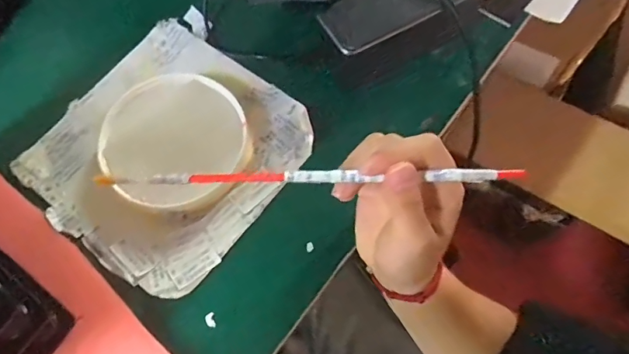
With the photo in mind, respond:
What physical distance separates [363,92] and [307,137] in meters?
0.09

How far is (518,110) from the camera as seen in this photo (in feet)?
3.13

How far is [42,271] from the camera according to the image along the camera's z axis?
300 millimetres

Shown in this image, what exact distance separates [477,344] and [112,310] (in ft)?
0.99

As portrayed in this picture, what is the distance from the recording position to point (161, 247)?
1.052 feet

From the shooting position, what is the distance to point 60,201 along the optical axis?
1.091ft

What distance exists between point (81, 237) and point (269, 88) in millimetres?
197

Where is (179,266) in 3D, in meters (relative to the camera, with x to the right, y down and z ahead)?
(-0.102, 0.067, 0.314)

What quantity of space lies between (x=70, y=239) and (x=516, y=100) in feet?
2.89

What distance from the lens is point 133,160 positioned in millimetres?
327

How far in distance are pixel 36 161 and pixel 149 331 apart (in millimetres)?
180

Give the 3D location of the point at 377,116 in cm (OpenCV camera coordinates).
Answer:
(5.6, -5.5, 41.6)

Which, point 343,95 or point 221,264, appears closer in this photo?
point 221,264

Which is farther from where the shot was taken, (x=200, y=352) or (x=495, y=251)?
(x=495, y=251)

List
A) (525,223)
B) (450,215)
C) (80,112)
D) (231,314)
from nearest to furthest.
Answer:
(450,215)
(231,314)
(80,112)
(525,223)

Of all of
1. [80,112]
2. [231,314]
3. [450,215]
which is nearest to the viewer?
[450,215]

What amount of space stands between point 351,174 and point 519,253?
0.72m

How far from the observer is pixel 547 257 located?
0.83 m

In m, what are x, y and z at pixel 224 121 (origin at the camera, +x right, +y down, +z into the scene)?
(-0.073, -0.044, 0.346)

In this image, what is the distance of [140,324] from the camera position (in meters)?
0.29

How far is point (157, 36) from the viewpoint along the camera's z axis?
0.40m

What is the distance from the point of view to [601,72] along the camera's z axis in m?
0.92

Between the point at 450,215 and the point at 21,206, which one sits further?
the point at 21,206
